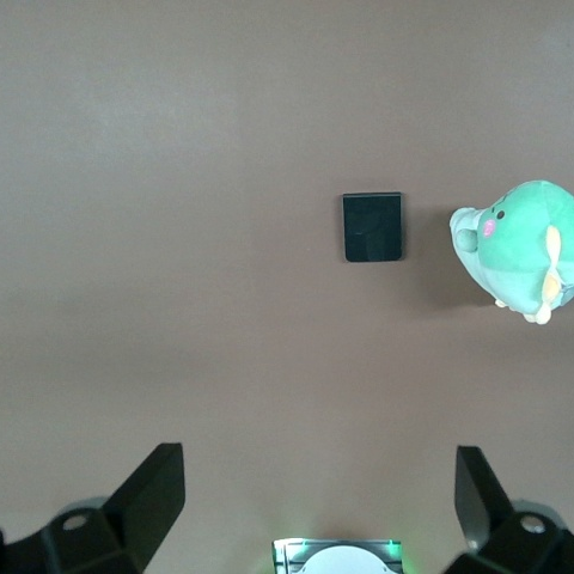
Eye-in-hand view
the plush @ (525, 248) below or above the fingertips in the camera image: above
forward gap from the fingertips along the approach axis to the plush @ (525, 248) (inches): 9.9
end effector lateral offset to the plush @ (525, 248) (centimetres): 16.4 to the right
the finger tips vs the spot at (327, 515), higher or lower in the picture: higher
